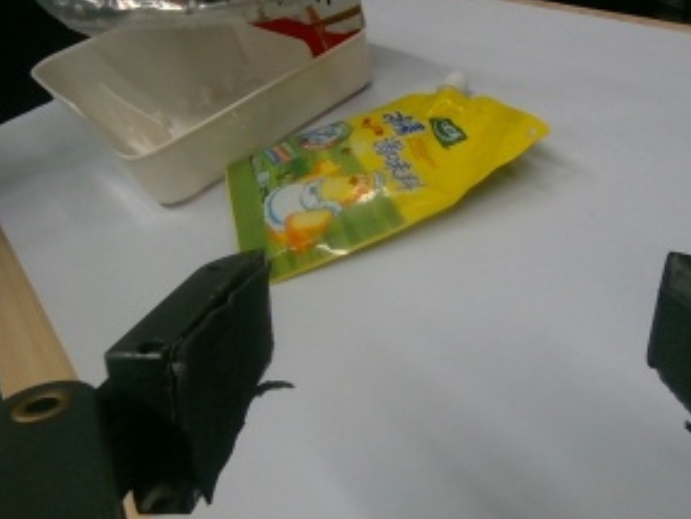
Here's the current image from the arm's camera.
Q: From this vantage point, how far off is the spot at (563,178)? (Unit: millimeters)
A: 316
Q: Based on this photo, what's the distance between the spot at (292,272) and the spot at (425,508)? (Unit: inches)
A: 6.1
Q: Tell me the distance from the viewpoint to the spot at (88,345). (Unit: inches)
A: 12.9
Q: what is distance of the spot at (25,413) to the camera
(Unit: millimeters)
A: 67
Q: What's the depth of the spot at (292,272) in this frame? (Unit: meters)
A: 0.316
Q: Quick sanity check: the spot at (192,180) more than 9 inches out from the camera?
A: yes
